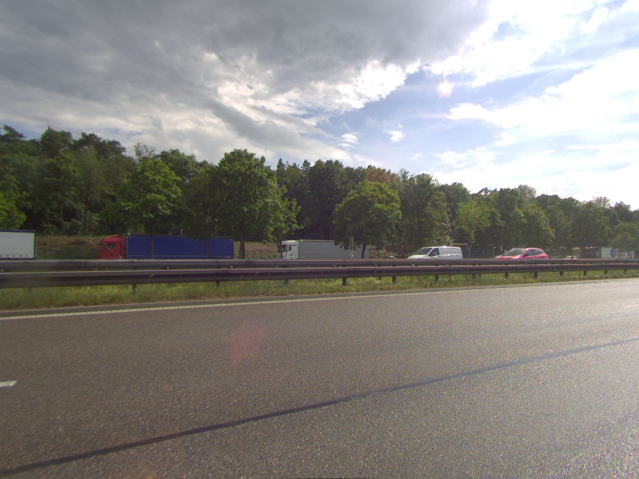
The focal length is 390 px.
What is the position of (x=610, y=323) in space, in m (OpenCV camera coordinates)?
(5.56, 1.54, 7.30)

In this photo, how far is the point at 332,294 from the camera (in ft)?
37.3

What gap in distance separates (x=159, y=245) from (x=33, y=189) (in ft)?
80.6

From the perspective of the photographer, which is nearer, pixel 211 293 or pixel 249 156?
pixel 211 293

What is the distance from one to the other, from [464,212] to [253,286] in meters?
52.2

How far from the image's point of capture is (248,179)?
38397mm

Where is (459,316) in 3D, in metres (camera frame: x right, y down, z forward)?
(2.80, 1.48, 7.77)

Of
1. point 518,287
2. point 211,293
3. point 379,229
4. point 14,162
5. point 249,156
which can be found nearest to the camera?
point 211,293

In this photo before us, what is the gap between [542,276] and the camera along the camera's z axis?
646 inches

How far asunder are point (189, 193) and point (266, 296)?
1203 inches

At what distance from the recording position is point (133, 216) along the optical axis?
36.5m

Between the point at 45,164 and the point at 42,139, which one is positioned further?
the point at 42,139

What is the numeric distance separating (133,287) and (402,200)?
4926 centimetres

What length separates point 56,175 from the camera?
6135cm

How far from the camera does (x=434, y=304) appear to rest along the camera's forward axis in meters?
9.14

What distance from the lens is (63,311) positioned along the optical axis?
8.09 m

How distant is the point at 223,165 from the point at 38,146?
187 ft

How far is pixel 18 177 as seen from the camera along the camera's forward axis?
5844 cm

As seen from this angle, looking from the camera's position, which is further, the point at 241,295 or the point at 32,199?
the point at 32,199

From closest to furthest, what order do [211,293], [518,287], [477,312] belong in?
[477,312]
[211,293]
[518,287]

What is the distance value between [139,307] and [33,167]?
65402 mm

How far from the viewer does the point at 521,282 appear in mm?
14421

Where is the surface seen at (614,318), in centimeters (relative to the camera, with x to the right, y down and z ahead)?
(594, 153, 771)
